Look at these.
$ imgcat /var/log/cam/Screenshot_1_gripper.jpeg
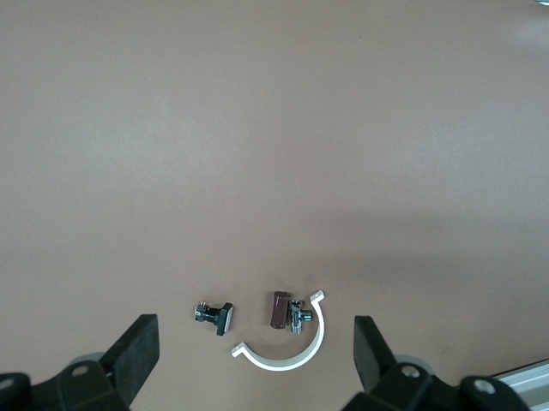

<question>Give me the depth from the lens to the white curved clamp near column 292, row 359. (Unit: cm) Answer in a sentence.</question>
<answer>The white curved clamp near column 292, row 359 sits about 61.9 cm away.</answer>
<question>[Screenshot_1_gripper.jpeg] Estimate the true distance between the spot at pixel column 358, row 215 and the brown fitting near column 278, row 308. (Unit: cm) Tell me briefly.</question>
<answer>21.9 cm</answer>
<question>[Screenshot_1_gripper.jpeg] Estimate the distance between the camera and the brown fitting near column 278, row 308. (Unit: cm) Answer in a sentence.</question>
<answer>The camera is 58.9 cm from the brown fitting near column 278, row 308.</answer>
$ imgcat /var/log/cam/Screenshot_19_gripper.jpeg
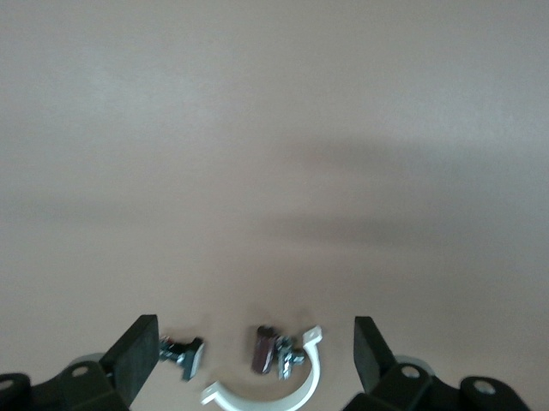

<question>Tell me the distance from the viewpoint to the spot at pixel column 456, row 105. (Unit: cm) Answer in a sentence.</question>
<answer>I'd estimate 40.2 cm.</answer>
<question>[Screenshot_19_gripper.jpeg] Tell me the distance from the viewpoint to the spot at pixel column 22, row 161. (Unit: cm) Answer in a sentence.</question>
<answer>The depth is 40.1 cm.</answer>
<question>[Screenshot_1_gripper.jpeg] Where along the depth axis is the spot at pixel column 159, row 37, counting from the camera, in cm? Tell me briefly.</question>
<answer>Approximately 55.8 cm.</answer>
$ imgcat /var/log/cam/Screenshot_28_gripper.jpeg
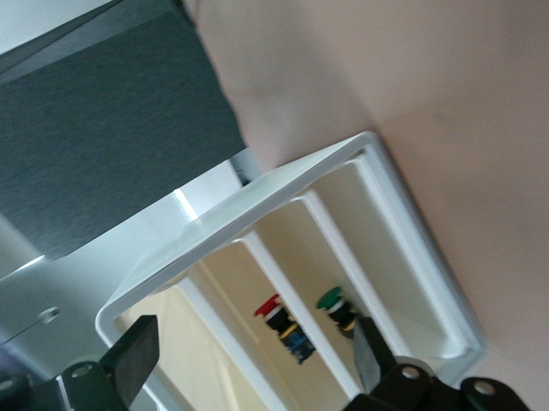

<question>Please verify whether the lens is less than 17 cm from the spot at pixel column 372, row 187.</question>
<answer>No.</answer>
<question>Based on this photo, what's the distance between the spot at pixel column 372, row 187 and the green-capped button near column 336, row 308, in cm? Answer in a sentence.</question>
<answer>It comes to 16.1 cm.</answer>
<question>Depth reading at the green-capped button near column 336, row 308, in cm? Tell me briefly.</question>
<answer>Maybe 40.2 cm.</answer>
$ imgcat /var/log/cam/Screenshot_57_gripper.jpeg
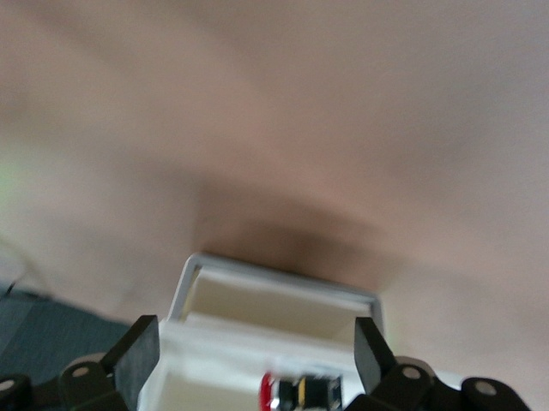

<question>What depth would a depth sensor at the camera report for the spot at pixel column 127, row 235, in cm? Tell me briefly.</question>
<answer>Somewhere near 45.3 cm.</answer>
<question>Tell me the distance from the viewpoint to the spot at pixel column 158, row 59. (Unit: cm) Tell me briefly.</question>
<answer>Roughly 25.0 cm.</answer>
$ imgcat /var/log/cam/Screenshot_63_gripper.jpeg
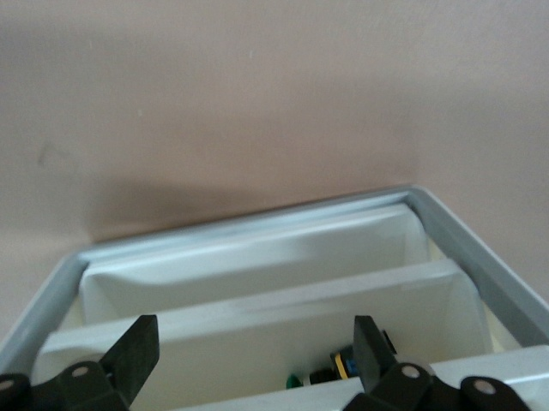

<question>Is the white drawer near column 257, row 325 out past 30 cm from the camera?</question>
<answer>No.</answer>
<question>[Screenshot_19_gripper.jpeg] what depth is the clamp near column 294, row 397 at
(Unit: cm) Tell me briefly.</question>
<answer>Around 49.1 cm.</answer>
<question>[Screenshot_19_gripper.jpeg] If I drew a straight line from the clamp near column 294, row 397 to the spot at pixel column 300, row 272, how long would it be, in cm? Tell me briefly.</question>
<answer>Straight line: 19.8 cm.</answer>
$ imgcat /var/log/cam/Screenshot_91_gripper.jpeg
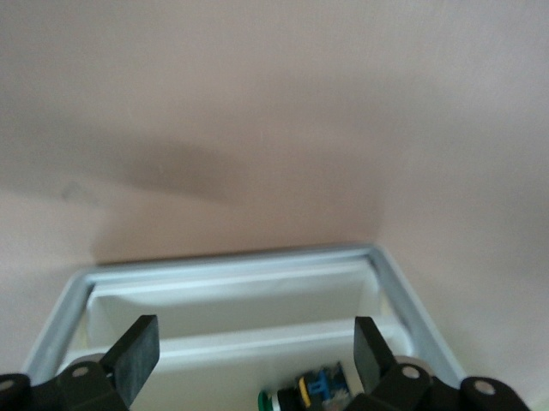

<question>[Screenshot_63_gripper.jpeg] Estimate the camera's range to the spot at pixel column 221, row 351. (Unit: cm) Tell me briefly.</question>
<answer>21.2 cm or so.</answer>
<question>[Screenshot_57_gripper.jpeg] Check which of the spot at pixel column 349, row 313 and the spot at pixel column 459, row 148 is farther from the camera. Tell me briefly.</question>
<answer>Probably the spot at pixel column 349, row 313.</answer>
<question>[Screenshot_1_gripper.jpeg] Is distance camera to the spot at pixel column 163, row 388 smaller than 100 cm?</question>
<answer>Yes.</answer>
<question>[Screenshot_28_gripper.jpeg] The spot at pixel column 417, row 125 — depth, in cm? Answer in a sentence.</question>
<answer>It's 27.1 cm away.</answer>
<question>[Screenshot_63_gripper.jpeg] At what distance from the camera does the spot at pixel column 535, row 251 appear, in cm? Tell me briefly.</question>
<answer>Depth: 31.3 cm.</answer>
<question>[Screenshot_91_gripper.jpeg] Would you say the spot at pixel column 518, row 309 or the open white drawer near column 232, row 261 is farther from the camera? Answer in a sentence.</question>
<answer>The spot at pixel column 518, row 309, it's more distant.</answer>
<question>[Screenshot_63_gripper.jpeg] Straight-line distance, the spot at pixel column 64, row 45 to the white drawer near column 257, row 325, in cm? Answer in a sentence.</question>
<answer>The distance is about 20.0 cm.</answer>
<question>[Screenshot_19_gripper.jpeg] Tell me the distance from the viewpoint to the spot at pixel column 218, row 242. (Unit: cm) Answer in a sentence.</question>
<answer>The depth is 43.6 cm.</answer>
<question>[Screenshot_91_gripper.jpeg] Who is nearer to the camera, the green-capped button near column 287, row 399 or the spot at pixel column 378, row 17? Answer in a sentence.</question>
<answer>The spot at pixel column 378, row 17 is closer.</answer>
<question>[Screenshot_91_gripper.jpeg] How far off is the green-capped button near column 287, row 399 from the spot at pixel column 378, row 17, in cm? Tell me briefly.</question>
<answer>Close to 29.7 cm.</answer>
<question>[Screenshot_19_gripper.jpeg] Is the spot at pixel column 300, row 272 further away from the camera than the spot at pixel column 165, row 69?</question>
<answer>Yes.</answer>
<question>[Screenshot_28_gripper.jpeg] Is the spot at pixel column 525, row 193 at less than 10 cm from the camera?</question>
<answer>No.</answer>
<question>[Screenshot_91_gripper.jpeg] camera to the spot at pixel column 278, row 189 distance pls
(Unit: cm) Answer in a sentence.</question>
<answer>The depth is 27.7 cm.</answer>
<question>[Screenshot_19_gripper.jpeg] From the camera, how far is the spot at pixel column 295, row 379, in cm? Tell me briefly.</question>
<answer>Roughly 49.4 cm.</answer>
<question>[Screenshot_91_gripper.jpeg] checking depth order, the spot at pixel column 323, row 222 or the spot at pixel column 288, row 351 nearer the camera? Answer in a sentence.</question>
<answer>That's the spot at pixel column 288, row 351.</answer>
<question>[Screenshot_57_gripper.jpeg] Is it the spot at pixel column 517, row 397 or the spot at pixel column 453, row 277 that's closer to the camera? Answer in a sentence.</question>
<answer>The spot at pixel column 517, row 397 is the nearer one.</answer>
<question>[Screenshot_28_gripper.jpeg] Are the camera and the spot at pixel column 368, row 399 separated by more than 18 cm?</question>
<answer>No.</answer>
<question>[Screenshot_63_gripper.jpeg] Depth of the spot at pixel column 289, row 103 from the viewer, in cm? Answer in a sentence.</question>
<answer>I'd say 22.0 cm.</answer>
